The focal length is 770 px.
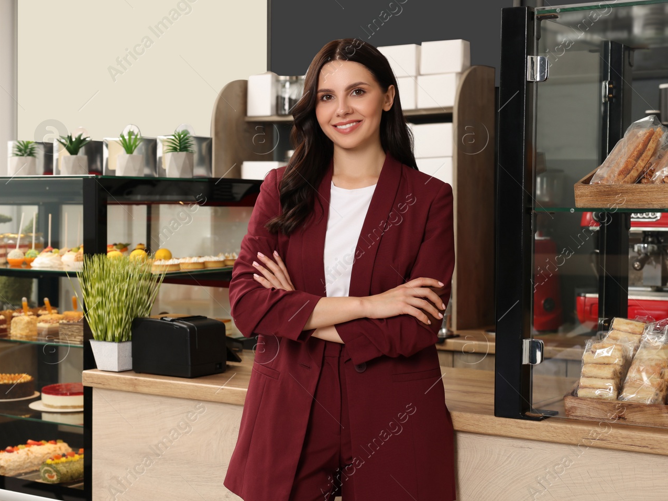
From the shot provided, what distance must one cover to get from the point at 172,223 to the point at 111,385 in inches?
37.3

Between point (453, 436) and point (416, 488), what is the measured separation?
0.66ft

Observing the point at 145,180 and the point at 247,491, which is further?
the point at 145,180

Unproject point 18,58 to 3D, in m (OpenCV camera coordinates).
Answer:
(-2.27, -1.38, 5.66)

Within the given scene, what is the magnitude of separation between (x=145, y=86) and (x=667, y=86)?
4.00m

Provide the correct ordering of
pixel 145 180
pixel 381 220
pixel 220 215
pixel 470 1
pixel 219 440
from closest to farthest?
pixel 381 220 → pixel 219 440 → pixel 145 180 → pixel 220 215 → pixel 470 1

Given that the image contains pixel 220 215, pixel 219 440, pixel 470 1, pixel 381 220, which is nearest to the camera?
pixel 381 220

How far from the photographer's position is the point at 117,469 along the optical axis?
233 centimetres

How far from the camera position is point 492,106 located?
3930mm

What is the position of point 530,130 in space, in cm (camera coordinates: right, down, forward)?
(44, -27, 171)

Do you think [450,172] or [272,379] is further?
[450,172]

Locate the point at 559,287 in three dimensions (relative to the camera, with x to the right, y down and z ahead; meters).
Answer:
(0.54, 0.09, 1.82)

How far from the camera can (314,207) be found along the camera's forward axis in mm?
1798

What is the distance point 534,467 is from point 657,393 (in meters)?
0.32

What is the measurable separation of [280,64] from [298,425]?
136 inches

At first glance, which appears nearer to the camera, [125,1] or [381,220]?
[381,220]

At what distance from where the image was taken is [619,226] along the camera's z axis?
1917 mm

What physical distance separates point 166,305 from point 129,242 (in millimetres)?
328

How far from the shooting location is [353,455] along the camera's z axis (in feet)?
5.44

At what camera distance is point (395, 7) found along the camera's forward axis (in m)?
4.32

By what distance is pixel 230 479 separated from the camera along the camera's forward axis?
1804mm

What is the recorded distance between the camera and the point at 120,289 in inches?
91.5

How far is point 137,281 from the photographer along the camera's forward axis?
2344 millimetres
